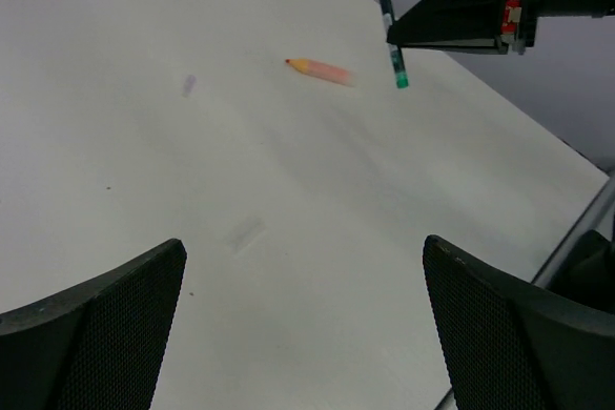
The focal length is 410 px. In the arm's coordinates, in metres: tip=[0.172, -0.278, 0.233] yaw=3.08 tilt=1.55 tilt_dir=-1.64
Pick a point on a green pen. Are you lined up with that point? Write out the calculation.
Green pen: at (400, 66)
Spot straight below the gripper: (237, 391)
Gap right in the picture ~ 0.086 m
Gap up in the picture ~ 0.196 m
Picture right, in the arm's axes = (cos(yaw), sin(yaw)) = (cos(3.08), sin(3.08)) = (-0.998, 0.062)
Picture up, in the arm's axes = (-sin(yaw), cos(yaw)) = (-0.062, -0.998)
Move = gap right * picture right + gap up * picture up = 0.086 * (-0.998, 0.062) + 0.196 * (-0.062, -0.998) = (-0.098, -0.190) m
Goal = tip + move = (0.172, -0.278) + (-0.098, -0.190) = (0.074, -0.468) m
Distance to move = sqrt((-0.098)**2 + (-0.190)**2) = 0.214 m
Lined up (within 0.02 m)? 0.214 >= 0.02, so no
